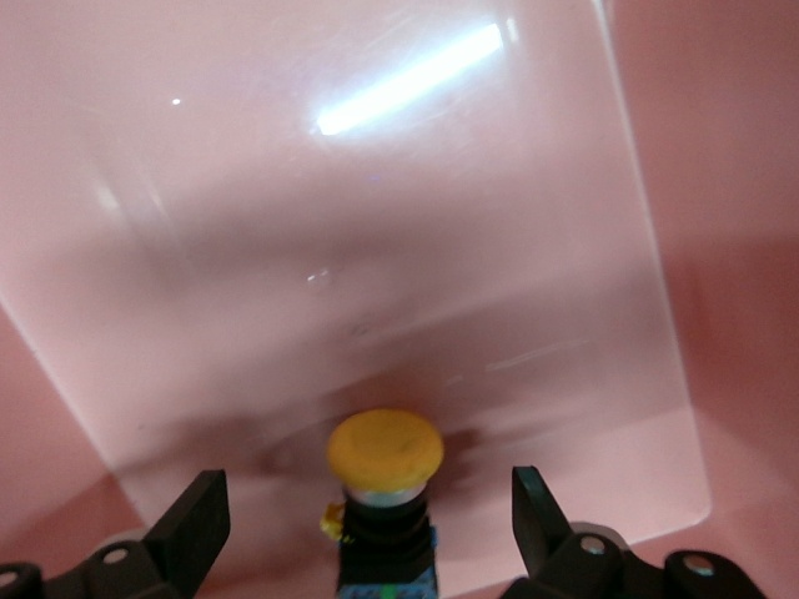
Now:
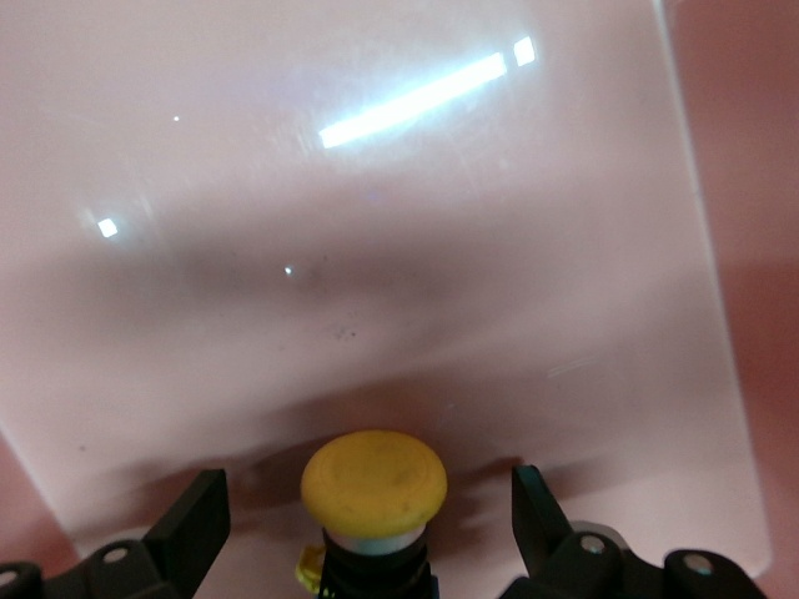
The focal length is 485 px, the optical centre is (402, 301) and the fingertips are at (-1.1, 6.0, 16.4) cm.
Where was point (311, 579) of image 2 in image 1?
[334, 528]
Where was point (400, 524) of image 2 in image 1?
[405, 482]
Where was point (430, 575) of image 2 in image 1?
[429, 526]
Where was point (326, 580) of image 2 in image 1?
[347, 528]
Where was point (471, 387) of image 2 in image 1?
[463, 367]
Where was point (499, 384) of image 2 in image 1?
[487, 366]
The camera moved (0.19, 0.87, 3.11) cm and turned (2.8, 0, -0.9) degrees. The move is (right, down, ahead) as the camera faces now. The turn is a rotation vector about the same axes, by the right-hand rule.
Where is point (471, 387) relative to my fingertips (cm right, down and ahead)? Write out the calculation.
Same point in image 1: (463, 367)
Lens distortion: small
Corrected for the turn = (463, 367) rotated by (-2.8, 0, 0.9) degrees = (462, 392)
Disparity in x = 462 - 471 = -9 px, too small to triangulate
Estimated depth ~ 14.6 cm
Right of the camera = (x - centre x) * depth / focal length = (471 - 402) * 14.6 / 485 = 2.1 cm
Down from the camera = (y - centre y) * depth / focal length = (387 - 301) * 14.6 / 485 = 2.6 cm
Offset = (right, down, depth) - fingertips = (2.1, 2.6, 14.6) - (-1.1, 6.0, 16.4) = (3.2, -3.4, -1.8) cm
Would the fingertips close on that exact spot? no
